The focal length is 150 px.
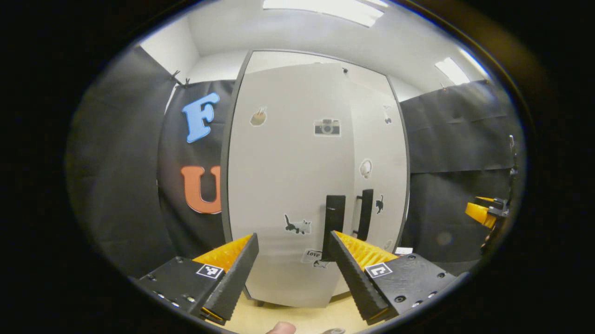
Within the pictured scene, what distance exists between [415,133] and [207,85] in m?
1.724

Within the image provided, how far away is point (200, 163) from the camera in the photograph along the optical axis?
74.8 centimetres

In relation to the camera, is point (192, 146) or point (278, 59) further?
point (192, 146)

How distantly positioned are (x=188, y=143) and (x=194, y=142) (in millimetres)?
40

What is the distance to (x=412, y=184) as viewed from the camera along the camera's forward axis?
3.010 feet

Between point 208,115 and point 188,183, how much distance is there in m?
0.494

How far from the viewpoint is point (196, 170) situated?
734 mm

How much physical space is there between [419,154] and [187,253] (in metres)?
1.939

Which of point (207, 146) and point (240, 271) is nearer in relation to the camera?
point (240, 271)

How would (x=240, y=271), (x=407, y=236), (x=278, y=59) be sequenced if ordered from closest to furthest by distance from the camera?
(x=240, y=271)
(x=278, y=59)
(x=407, y=236)

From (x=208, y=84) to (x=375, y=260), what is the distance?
49.81 inches

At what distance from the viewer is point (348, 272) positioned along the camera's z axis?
3.08 inches

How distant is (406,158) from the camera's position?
370 mm

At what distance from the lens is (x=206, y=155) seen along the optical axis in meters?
0.765

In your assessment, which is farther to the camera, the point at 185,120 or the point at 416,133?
the point at 416,133

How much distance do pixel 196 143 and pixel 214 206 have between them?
44.9cm

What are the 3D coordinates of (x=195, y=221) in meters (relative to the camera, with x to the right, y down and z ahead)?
(-0.616, 0.363, 0.695)

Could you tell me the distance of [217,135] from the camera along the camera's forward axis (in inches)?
31.43

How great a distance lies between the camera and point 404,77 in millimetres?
1258

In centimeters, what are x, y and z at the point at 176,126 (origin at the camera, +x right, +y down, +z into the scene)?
(-77.5, -31.2, 68.8)

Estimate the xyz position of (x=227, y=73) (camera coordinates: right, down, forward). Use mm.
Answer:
(-545, -848, 830)

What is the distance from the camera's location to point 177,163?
0.685 m

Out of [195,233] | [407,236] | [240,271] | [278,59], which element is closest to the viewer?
[240,271]
